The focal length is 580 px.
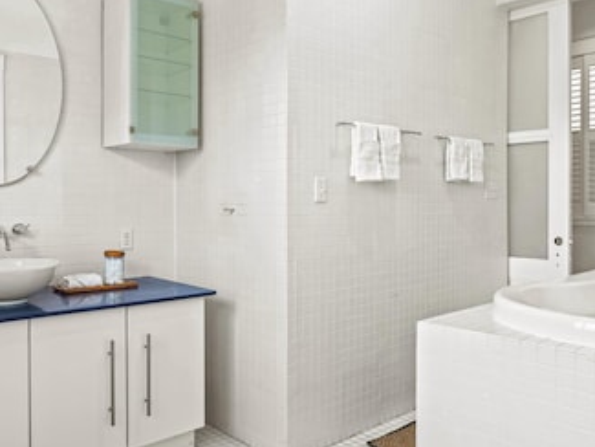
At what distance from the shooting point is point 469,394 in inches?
68.7

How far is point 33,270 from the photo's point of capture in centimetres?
213

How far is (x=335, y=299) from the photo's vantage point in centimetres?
263

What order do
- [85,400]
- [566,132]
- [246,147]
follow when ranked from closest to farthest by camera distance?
[85,400] < [246,147] < [566,132]

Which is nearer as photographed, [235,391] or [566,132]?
[235,391]

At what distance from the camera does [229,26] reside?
8.80ft

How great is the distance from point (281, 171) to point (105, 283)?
91 centimetres

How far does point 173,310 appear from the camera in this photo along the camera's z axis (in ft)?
7.96

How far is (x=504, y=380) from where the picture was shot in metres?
1.67

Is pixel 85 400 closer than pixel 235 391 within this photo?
Yes

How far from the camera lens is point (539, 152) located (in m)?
3.53

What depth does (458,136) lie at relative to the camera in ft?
10.7

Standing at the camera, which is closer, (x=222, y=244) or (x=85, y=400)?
(x=85, y=400)

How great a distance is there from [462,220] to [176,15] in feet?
6.15

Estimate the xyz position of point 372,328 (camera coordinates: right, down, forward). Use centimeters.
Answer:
(35, 49, 279)

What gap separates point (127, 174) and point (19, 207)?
0.53 meters

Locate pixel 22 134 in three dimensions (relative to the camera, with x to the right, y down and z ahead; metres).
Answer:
(-1.18, -0.38, 2.49)

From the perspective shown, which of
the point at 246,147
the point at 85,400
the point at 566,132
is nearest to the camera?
the point at 85,400

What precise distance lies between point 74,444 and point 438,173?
2.14 meters

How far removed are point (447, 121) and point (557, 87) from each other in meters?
0.76

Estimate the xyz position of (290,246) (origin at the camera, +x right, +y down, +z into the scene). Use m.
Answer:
(-0.03, 0.09, 2.44)

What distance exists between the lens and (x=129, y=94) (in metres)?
2.59

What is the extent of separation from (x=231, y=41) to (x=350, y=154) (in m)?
0.76
